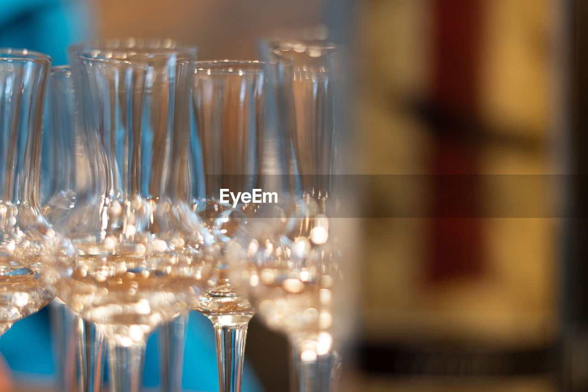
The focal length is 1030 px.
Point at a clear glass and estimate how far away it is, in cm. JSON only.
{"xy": [302, 211], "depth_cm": 36.5}
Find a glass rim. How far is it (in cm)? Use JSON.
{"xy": [131, 46], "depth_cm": 36.0}
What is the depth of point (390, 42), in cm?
30.0
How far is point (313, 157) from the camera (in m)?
0.365
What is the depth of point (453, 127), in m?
0.293
